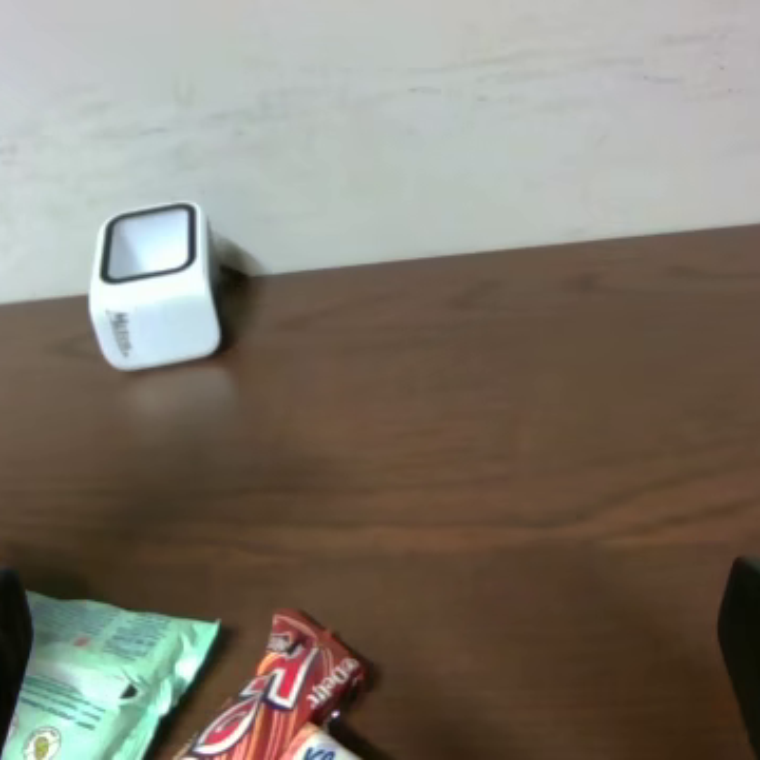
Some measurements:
**Question:** Operator question: how far should I jog the arm left/right and up/down to center on the packet seen at [98, 676] in millimeters?
**Answer:** 101 millimeters to the left and 136 millimeters down

**Question:** Tell me how far the end effector's fingertips are from the red bar seen at [281, 697]. Answer in millimeters.
**Answer:** 164 millimeters

**Question:** What's the remaining forward stroke to the packet seen at [98, 676] in millimeters?
**Answer:** 112 millimeters

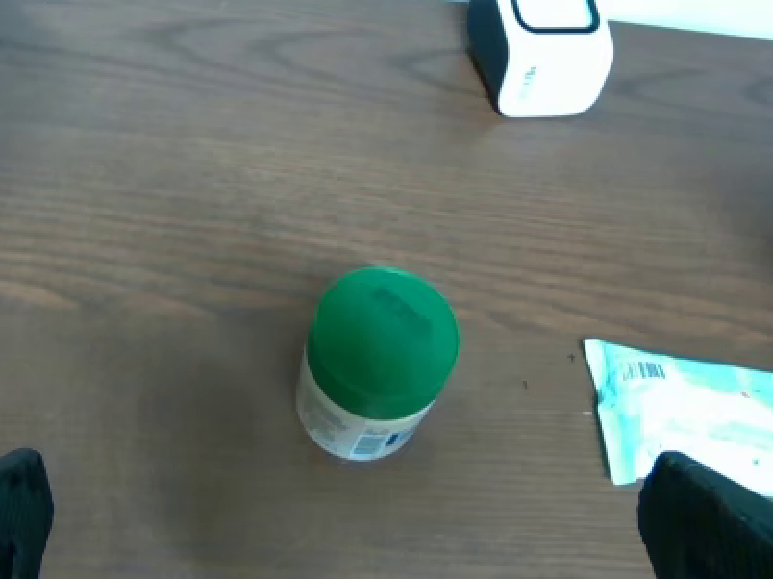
**Question:** Operator question: how far should I jog the arm left/right and up/down to center on the white box-shaped barcode scanner seen at [545, 52] in millimeters?
**Answer:** 149 millimeters to the right and 12 millimeters up

**Question:** Tell me how far the end effector's fingertips are from the round green lid seen at [375, 366]. Answer in millimeters.
**Answer:** 169 millimeters

**Question:** What's the remaining forward stroke to the white box-shaped barcode scanner seen at [545, 52] in millimeters?
**Answer:** 408 millimeters

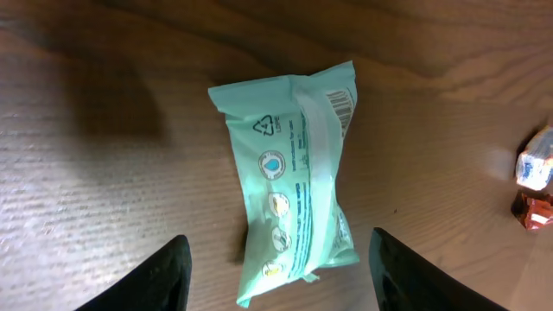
**Question:** Operator question: how far should I jog the arm left/right and up/down to center on the mint pouch in millimeters?
**Answer:** 7 millimeters to the right and 10 millimeters up

**Question:** What's the remaining forward stroke to the mint pouch in millimeters?
**Answer:** 41 millimeters

